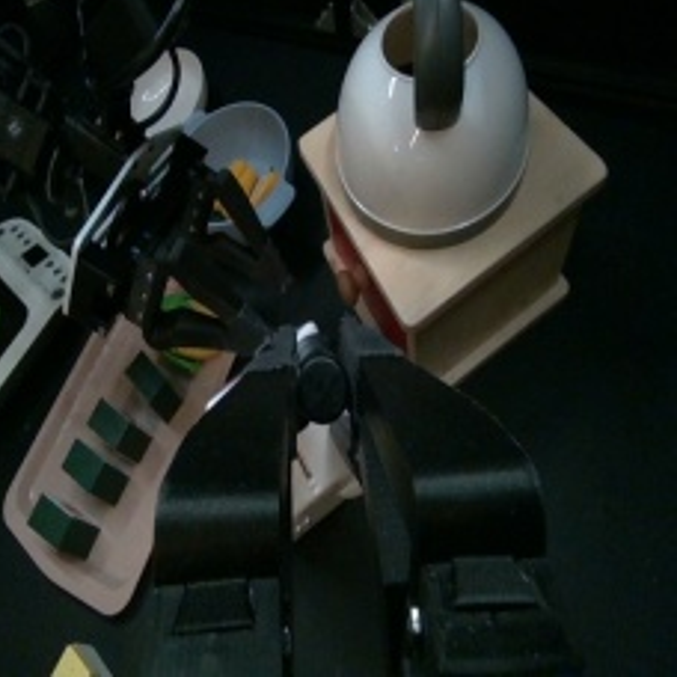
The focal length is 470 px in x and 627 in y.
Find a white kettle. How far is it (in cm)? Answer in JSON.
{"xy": [432, 144], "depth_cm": 25.3}
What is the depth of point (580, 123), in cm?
43.8
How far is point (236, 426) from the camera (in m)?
0.090
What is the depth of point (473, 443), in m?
0.081
